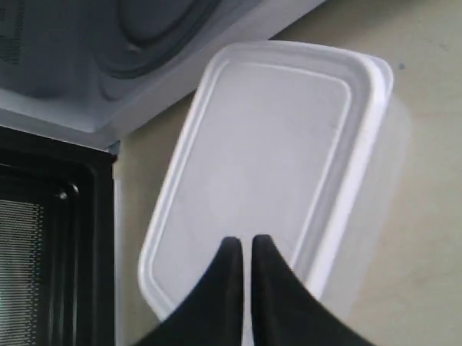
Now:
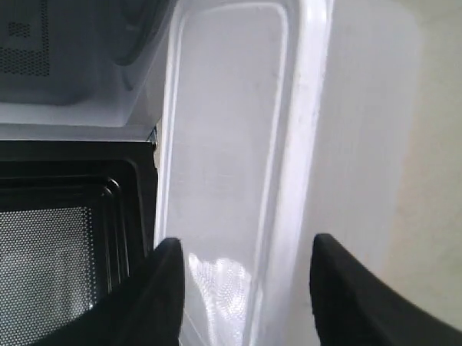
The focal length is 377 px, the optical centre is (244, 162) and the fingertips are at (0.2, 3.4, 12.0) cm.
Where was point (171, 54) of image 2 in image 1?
[203, 87]
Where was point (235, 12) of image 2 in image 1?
[292, 74]
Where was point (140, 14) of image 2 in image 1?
[153, 41]
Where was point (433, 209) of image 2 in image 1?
[405, 241]
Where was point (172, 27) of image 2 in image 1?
[210, 66]
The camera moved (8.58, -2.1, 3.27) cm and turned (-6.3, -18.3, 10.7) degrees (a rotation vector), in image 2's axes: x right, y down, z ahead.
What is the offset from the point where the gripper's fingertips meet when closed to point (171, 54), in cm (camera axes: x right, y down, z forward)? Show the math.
In image 1: (203, 87)
Lens distortion: small
Without the rotation = (203, 87) rotated by (6.3, 18.3, -10.7) degrees = (307, 39)
Disparity in x = 307 - 171 = 136 px
Pixels from centre = 307 - 244 = 63 px
Depth = (focal length · move right - pixels from centre · move ahead) / disparity = (377 · 8.58 - 63 · 3.27) / 136 = (3234.66 - 206.01) / 136 = 3028.65 / 136 = 22.3 cm
Right of the camera = (x - centre x) · depth / focal length = (171 - 244) · 22.3 / 377 = -4.3 cm
Down from the camera = (y - centre y) · depth / focal length = (54 - 162) · 22.3 / 377 = -6.4 cm
Offset = (right, down, depth) - fingertips = (-4.3, -6.4, 22.3) - (0.2, 3.4, 12.0) = (-4.5, -9.8, 10.3) cm
Between the fingers? no
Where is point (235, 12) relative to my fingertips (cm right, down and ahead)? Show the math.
In image 1: (292, 74)
Lens distortion: small
Without the rotation = (292, 74) rotated by (6.3, 18.3, -10.7) degrees = (403, -2)
Disparity in x = 403 - 235 = 168 px
Pixels from centre = 403 - 244 = 159 px
Depth = (focal length · move right - pixels from centre · move ahead) / disparity = (377 · 8.58 - 159 · 3.27) / 168 = (3234.66 - 519.93) / 168 = 2714.73 / 168 = 16.2 cm
Right of the camera = (x - centre x) · depth / focal length = (235 - 244) · 16.2 / 377 = -0.4 cm
Down from the camera = (y - centre y) · depth / focal length = (12 - 162) · 16.2 / 377 = -6.4 cm
Offset = (right, down, depth) - fingertips = (-0.4, -6.4, 16.2) - (0.2, 3.4, 12.0) = (-0.6, -9.8, 4.2) cm
Between the fingers? no
